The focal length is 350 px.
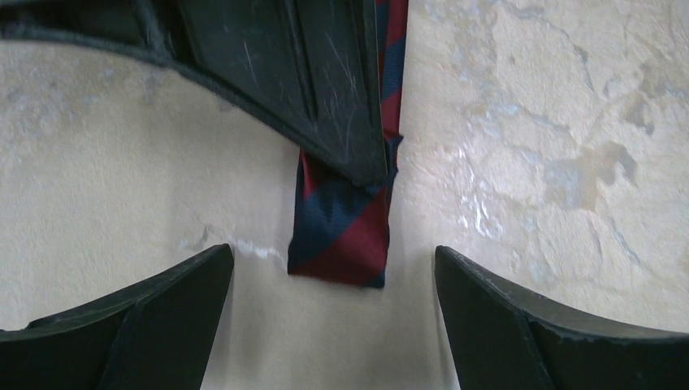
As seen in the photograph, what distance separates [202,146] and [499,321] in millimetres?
140

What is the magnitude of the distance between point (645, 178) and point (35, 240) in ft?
0.93

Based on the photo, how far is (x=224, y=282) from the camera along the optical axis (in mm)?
138

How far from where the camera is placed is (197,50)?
0.10 metres

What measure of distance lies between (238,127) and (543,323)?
143mm

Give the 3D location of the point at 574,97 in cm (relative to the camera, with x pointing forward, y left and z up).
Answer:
(17.3, -11.2, 4.9)

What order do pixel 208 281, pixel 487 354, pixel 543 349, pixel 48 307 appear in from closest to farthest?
pixel 543 349, pixel 487 354, pixel 208 281, pixel 48 307

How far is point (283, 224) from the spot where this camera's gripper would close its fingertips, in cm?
2.6

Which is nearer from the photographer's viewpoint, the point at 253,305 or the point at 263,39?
the point at 263,39

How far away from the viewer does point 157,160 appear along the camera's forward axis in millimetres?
160

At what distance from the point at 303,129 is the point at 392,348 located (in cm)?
9.9

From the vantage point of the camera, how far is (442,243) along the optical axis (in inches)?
6.22

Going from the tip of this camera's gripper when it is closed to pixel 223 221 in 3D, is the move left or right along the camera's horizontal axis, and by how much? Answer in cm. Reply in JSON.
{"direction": "left", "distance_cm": 4.8}

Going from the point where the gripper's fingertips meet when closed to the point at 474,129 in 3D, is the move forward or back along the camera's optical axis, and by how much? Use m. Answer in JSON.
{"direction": "forward", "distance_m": 0.020}

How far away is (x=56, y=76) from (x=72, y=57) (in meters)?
0.01

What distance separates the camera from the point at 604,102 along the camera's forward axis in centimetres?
17.3

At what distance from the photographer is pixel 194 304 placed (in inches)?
4.40

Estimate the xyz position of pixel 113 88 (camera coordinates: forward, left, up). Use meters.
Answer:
(0.166, 0.112, 0.052)

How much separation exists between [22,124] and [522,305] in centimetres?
21.6

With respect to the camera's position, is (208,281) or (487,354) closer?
(487,354)

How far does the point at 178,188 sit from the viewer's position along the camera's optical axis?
158 mm

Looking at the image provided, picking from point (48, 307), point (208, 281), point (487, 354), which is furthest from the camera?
point (48, 307)

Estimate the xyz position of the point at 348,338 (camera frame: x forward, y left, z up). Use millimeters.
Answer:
(149, 0, -61)

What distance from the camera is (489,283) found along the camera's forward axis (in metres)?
0.10

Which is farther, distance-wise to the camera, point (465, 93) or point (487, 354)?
point (465, 93)

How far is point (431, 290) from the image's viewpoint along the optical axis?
0.15 m

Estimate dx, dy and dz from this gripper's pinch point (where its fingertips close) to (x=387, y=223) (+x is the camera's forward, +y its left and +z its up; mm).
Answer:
(0, -23, 13)
